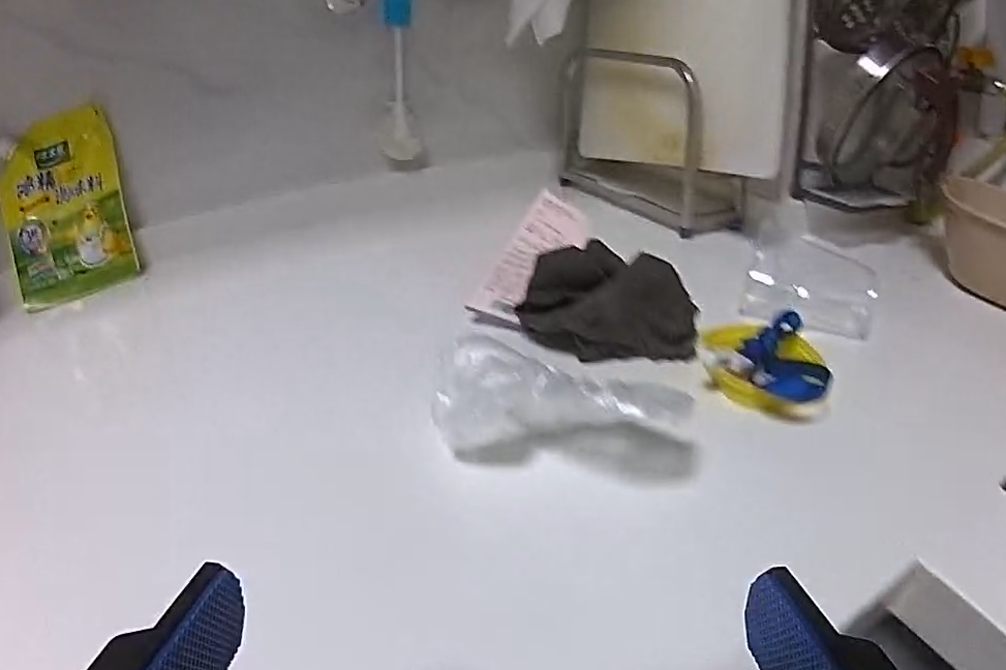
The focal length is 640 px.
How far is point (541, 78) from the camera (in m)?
0.667
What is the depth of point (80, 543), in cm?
24.9
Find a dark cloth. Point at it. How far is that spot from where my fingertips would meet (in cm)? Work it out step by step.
Where the fingertips would meet: pixel (494, 559), depth ≈ 13.1 cm
Dark cloth: pixel (589, 305), depth ≈ 36.8 cm
Ahead = object depth − fingertip depth = 36.8 − 13.1 = 23.7 cm
Right of the fingertips ≈ 5.5 cm
Down from the fingertips ≈ -8.7 cm
Total distance = √(ahead² + right² + down²) = √(23.7² + 5.5² + (-8.7)²) = 25.8 cm
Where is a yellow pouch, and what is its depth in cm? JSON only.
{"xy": [61, 184], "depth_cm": 47.0}
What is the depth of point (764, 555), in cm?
24.5
